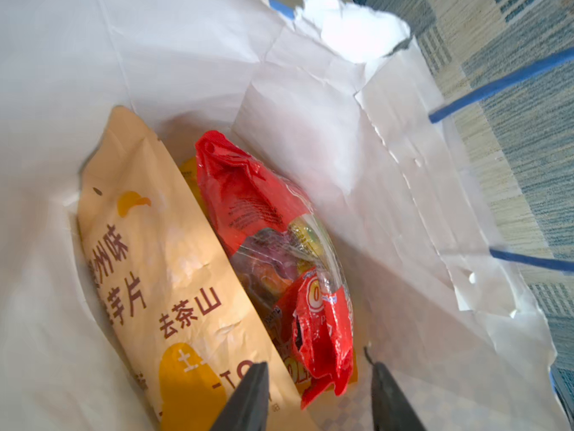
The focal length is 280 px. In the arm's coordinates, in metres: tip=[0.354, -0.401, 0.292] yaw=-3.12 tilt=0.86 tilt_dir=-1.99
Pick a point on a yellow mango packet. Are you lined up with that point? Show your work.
Yellow mango packet: pixel (185, 321)
Going straight down, the gripper lands at: (244, 346)
Gap right in the image ≈ -0.035 m
Gap up in the image ≈ 0.015 m
Image right, in the arm's axes = (cos(yaw), sin(yaw)) = (cos(-3.12), sin(-3.12)) = (-1.000, -0.022)
Image up, in the arm's axes = (-sin(yaw), cos(yaw)) = (0.022, -1.000)
Move = gap right × image right + gap up × image up = -0.035 × (-1.000, -0.022) + 0.015 × (0.022, -1.000) = (0.035, -0.014) m
New position = tip + move = (0.354, -0.401) + (0.035, -0.014) = (0.389, -0.415) m
Distance to move = √(0.035² + (-0.014)²) = 0.038 m
Lined up (within 0.02 m)? 0.038 ≥ 0.02, so no
